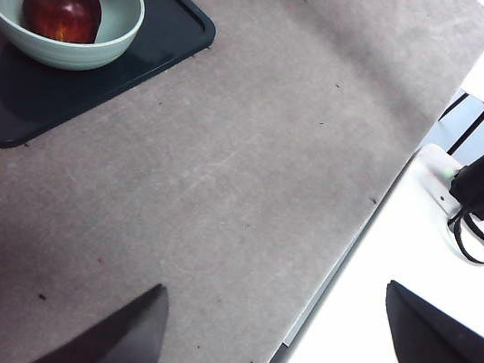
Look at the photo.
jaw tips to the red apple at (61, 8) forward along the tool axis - 254 millimeters
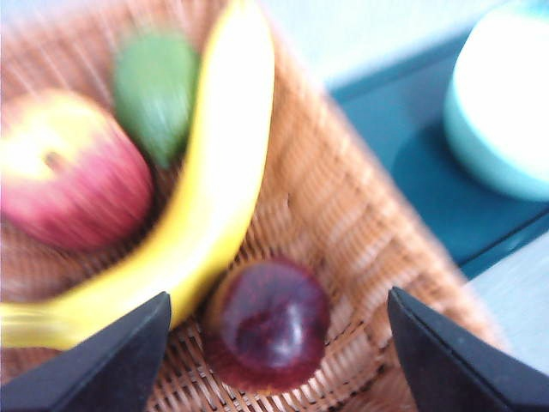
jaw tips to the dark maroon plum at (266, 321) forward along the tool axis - 30 millimeters
